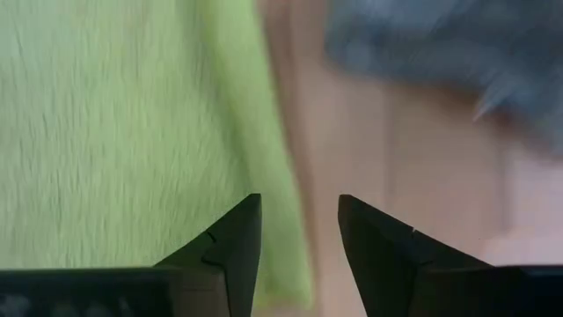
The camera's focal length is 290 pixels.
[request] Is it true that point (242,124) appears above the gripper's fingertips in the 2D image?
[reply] Yes.
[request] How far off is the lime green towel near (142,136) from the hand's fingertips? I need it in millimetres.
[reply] The lime green towel near (142,136) is 97 millimetres away.
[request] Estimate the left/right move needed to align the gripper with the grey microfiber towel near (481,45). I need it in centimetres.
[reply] Approximately 7.8 centimetres to the right.
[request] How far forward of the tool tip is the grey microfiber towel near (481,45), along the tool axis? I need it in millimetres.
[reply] Looks like 40 millimetres.
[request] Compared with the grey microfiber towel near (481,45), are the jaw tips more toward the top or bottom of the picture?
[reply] The jaw tips are closer to the bottom edge than the grey microfiber towel near (481,45).
